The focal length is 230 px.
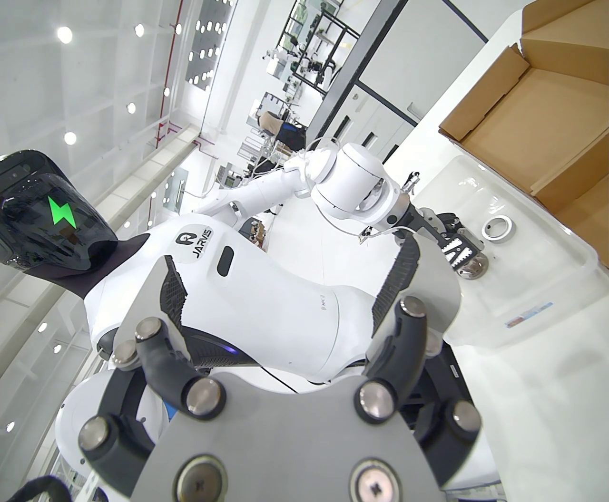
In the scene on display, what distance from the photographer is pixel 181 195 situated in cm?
522.2

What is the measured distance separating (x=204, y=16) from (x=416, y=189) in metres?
5.41

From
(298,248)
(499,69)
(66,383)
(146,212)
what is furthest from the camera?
(146,212)

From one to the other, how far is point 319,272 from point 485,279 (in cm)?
211.3

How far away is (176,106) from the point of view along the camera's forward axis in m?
4.56

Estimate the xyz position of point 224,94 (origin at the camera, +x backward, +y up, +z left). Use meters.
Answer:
(-4.319, 2.883, 1.318)

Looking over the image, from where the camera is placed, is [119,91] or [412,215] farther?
[119,91]

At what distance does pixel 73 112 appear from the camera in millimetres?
2988

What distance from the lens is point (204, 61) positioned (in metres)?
4.14

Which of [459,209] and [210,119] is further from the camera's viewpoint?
[210,119]

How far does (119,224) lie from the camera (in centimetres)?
387.5

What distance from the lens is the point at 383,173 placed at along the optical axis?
0.33 m

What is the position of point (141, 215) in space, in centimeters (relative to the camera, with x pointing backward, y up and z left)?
(-499.3, 62.2, 333.2)

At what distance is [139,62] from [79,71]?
1.12 m

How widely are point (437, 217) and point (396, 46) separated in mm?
788

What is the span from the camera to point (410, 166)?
70.7cm

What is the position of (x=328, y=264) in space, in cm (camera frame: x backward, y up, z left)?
(-237.8, -21.8, -36.2)

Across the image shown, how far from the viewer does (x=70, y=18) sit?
2382 millimetres

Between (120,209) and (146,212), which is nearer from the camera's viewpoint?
(120,209)

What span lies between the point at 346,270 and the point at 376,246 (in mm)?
405

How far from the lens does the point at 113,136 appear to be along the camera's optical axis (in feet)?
12.39

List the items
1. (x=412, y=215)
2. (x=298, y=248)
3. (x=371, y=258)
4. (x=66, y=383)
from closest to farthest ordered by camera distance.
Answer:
(x=412, y=215)
(x=371, y=258)
(x=298, y=248)
(x=66, y=383)

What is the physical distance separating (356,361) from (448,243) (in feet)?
1.03
